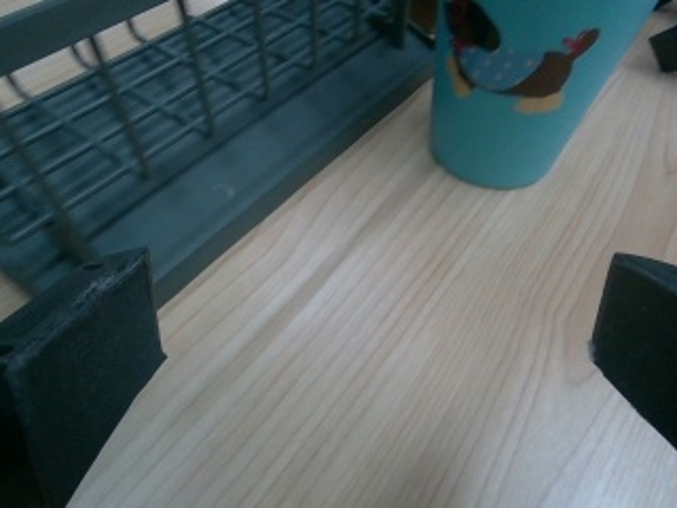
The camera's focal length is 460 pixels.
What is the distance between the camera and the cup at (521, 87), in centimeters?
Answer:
16 cm
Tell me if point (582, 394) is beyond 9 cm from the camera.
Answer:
yes
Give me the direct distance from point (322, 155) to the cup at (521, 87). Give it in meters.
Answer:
0.09 m
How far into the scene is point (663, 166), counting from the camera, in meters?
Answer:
0.22 m
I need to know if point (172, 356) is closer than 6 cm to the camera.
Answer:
no
